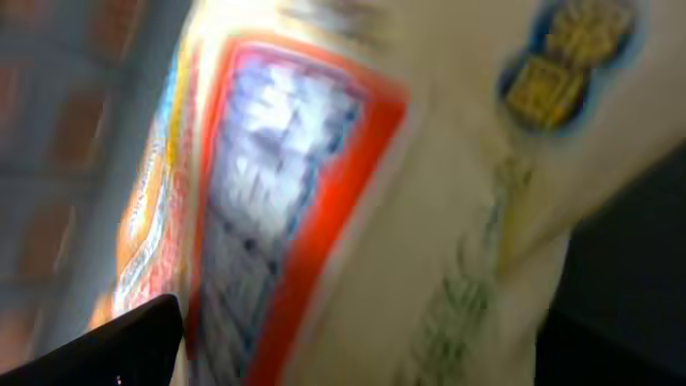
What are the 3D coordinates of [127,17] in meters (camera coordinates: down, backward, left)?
(-0.089, -0.174, 0.110)

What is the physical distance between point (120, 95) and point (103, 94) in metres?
0.011

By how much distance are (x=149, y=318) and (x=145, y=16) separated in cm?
15.5

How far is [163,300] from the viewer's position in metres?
0.094

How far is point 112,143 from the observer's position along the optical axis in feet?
0.581

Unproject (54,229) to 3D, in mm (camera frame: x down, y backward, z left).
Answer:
(19, -184, 156)

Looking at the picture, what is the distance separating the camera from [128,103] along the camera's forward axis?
0.174 meters

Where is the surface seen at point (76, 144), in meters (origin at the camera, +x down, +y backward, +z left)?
(-0.026, -0.182, 0.142)

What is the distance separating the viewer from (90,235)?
180 mm

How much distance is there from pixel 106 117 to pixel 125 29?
46mm

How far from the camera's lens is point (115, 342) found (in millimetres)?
74

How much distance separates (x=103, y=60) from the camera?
0.582 feet

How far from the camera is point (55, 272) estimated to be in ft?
0.607

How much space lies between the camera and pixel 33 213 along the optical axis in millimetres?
183

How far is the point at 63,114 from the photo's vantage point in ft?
0.594

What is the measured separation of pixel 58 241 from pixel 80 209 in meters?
0.023
